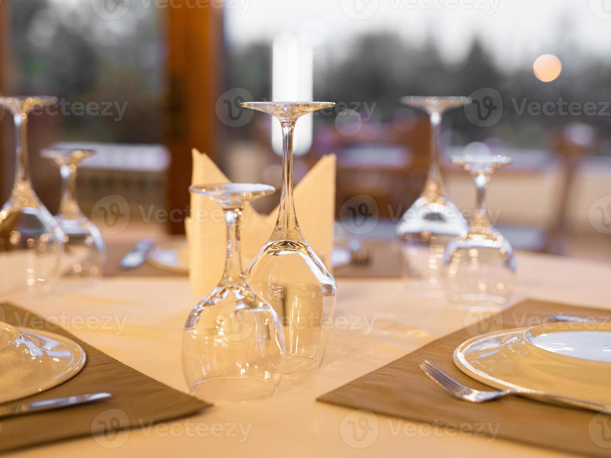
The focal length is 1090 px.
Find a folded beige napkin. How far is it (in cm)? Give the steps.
Pixel: (254, 222)
Endpoints: (188, 242), (334, 196)
Span in pixels = √((334 − 188)² + (242 − 196)²) = 153 px
Actual span ≈ 16.0 cm
Depth = focal length × actual span ÷ span in pixels = 1090 × 16.0 ÷ 153 = 114.0 cm
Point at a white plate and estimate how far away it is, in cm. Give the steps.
Pixel: (182, 256)
Endpoints: (147, 256), (350, 256)
Span in pixels = 350 − 147 = 203 px
Actual span ≈ 27.3 cm
Depth = focal length × actual span ÷ span in pixels = 1090 × 27.3 ÷ 203 = 146.6 cm
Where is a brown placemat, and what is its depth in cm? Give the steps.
Pixel: (371, 270)
Endpoints: (105, 264), (402, 262)
Span in pixels = √((402 − 105)² + (264 − 262)²) = 297 px
Actual span ≈ 39.2 cm
Depth = focal length × actual span ÷ span in pixels = 1090 × 39.2 ÷ 297 = 143.9 cm
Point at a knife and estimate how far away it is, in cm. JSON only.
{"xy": [25, 409], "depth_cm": 83.6}
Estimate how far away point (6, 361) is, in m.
0.897
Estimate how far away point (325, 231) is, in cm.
118.4
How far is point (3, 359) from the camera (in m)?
0.898
